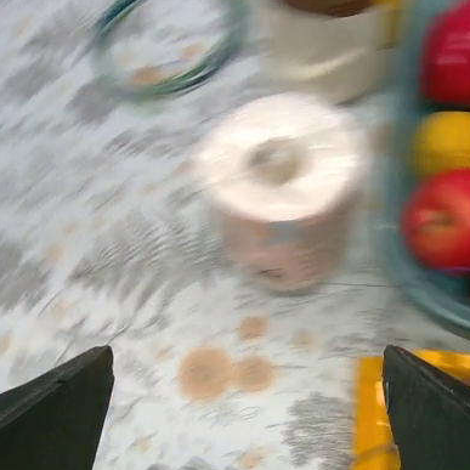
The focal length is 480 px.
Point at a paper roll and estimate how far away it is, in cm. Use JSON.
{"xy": [283, 166], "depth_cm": 31.8}
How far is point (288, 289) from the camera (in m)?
0.388
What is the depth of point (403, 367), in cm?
12.7
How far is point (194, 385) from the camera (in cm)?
39.7
